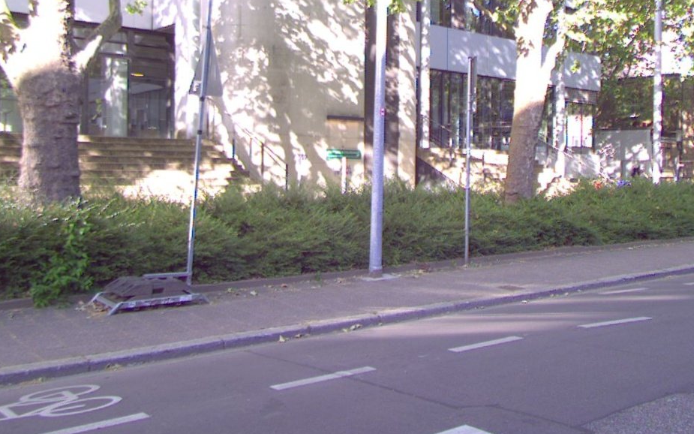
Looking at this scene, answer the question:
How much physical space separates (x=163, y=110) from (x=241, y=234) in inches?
600

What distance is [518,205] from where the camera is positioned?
13707 millimetres

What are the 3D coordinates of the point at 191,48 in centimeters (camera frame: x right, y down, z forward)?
(-391, -409, 1861)

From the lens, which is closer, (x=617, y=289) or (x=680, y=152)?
(x=617, y=289)

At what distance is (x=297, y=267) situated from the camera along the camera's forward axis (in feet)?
33.2

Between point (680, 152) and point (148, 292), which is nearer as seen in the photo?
point (148, 292)

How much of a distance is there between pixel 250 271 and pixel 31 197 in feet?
9.00

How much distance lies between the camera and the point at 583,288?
10626mm

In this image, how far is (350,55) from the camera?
2052cm

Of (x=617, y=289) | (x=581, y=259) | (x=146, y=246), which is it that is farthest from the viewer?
(x=581, y=259)

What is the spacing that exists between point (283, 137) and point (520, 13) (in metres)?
7.72

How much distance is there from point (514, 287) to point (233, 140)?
10.4m

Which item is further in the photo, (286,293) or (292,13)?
(292,13)

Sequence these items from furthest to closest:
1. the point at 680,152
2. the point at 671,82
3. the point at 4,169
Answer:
1. the point at 680,152
2. the point at 671,82
3. the point at 4,169

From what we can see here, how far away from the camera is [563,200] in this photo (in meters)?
14.4

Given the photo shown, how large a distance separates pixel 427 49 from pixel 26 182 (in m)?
17.1

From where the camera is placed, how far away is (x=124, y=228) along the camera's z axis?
9055 millimetres

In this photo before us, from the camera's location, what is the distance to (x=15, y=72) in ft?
27.9

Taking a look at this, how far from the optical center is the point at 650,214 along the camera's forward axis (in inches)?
644

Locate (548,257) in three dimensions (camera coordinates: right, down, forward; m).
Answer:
(3.43, 0.67, 12.64)

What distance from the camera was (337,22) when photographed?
2018 cm

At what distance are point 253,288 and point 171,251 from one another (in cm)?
108

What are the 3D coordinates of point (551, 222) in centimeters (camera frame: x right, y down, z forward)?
(371, 9, 1344)
